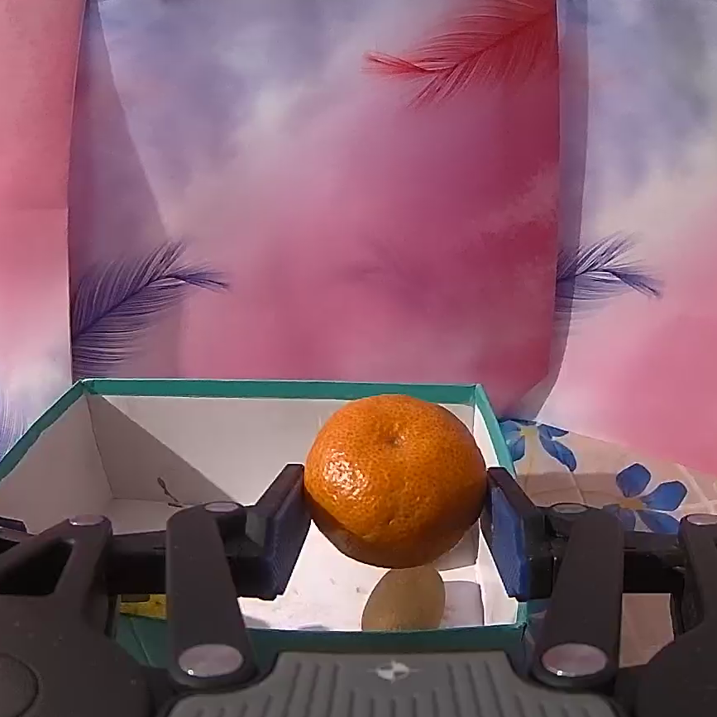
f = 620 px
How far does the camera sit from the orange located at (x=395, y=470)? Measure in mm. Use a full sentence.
In camera coordinates, the orange located at (x=395, y=470) has a depth of 120 millimeters.
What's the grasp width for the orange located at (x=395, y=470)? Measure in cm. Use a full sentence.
The true width of the orange located at (x=395, y=470) is 3.8 centimeters.
